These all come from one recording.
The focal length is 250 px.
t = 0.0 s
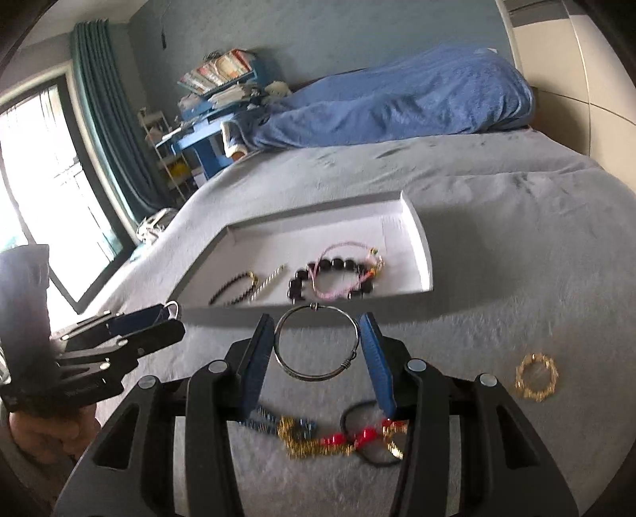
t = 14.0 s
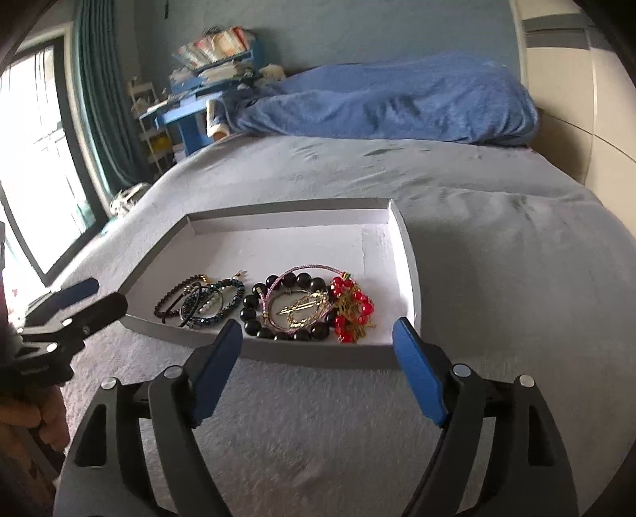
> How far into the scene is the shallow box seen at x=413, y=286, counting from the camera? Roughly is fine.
Approximately 17 cm.
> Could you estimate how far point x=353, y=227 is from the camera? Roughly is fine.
Approximately 29 cm.
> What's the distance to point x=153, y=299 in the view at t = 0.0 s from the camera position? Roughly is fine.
Approximately 35 cm.
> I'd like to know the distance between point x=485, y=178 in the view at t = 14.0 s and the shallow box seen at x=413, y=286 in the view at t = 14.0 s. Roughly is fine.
Approximately 41 cm.
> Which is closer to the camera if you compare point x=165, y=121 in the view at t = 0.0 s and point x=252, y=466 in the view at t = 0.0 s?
Point x=252, y=466 in the view at t = 0.0 s.
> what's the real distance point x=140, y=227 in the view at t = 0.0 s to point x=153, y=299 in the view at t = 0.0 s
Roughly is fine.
Approximately 169 cm.
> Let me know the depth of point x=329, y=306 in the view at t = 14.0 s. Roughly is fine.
Approximately 19 cm.
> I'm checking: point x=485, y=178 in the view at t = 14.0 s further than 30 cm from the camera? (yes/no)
Yes.
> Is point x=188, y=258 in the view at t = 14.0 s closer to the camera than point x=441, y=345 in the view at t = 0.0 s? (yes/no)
No.
